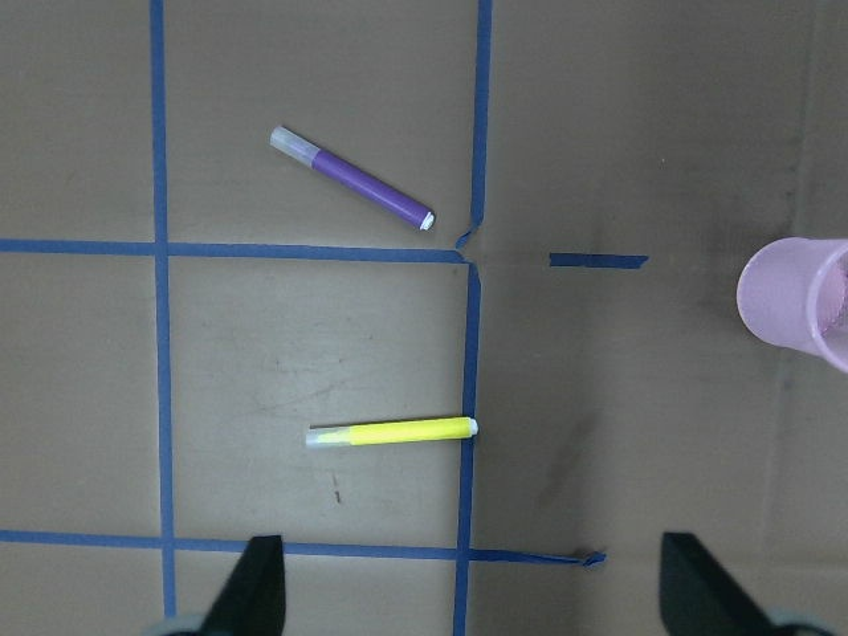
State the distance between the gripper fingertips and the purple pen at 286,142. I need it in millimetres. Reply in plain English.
The gap from the gripper tips to the purple pen at 286,142 is around 366 mm.

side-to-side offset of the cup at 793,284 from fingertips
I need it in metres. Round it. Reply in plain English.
Seen from the wrist camera, the cup at 793,284 is offset from the fingertips by 0.22 m right.

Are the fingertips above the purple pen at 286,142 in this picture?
No.

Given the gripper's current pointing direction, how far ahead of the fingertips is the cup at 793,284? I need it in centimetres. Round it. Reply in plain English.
In the gripper's forward direction, the gap from the tips to the cup at 793,284 measures 23 cm.

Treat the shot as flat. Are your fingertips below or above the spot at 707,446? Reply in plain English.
In the shot, the fingertips are below the spot at 707,446.

